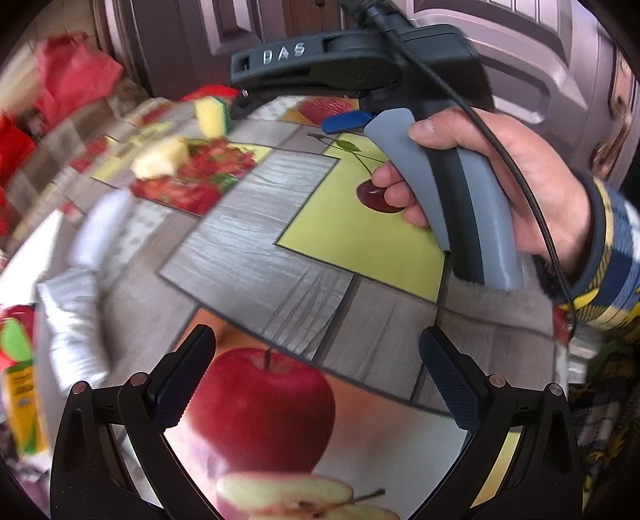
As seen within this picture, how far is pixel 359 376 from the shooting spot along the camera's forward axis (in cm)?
10.4

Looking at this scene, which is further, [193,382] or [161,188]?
[161,188]

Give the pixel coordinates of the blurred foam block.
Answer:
(99, 228)

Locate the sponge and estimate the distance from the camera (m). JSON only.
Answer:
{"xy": [212, 116], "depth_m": 0.221}

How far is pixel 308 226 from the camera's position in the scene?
0.16 m

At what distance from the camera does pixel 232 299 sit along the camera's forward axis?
13.0 cm

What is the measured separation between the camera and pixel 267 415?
0.10 m

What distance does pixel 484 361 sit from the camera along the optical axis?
10.0 cm

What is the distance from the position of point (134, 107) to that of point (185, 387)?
0.79 metres

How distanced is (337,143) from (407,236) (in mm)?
124

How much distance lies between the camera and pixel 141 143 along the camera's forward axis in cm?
29.3

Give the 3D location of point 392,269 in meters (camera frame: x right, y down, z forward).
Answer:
(0.043, 0.004, 0.136)

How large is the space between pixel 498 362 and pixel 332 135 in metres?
0.24

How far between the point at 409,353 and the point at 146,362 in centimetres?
14.3

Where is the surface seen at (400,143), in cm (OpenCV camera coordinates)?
(4.6, -6.4, 11.8)

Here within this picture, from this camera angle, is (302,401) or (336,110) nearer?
(302,401)

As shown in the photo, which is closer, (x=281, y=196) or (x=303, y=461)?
(x=303, y=461)

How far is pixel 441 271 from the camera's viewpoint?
13.2cm

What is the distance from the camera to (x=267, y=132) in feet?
0.79
